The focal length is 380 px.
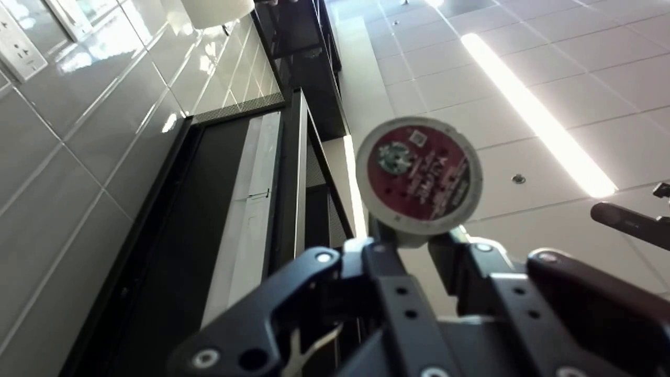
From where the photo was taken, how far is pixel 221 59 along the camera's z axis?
1.37 metres

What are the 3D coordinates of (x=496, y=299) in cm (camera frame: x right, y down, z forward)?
(3.9, 2.7, 9.4)

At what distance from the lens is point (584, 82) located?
2.37m

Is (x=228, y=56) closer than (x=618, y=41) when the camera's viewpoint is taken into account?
Yes

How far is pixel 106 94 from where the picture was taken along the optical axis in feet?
2.38

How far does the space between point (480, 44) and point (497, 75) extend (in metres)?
0.48

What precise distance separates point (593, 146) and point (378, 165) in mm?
2286

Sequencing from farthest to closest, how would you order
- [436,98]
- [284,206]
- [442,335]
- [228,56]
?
[436,98] → [228,56] → [284,206] → [442,335]

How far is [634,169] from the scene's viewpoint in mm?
1842

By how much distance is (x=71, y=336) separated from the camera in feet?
1.83

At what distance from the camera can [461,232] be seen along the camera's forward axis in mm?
140

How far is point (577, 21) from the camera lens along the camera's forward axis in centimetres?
285.7

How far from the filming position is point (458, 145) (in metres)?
0.14

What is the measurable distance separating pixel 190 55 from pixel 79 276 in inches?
29.38

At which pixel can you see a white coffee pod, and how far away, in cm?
(419,175), 13.7 cm

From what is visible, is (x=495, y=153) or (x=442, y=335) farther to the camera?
(x=495, y=153)

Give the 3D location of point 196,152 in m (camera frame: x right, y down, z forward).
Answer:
(-0.335, -0.089, 0.909)

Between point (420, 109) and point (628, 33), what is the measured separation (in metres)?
1.52
